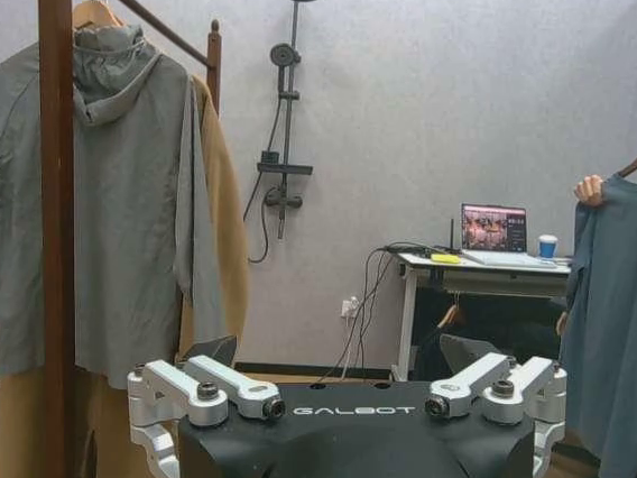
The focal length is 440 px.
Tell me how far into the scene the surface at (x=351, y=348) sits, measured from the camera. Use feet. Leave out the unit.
7.9
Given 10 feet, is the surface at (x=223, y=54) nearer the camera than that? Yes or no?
yes
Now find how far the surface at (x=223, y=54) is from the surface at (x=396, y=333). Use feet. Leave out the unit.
5.6
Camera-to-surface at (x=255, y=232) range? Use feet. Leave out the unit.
7.6
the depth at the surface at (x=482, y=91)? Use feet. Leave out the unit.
7.5
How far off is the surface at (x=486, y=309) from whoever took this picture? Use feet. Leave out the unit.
6.5
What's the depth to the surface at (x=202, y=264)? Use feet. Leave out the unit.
2.6
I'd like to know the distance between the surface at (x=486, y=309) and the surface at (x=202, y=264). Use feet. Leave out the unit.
5.0
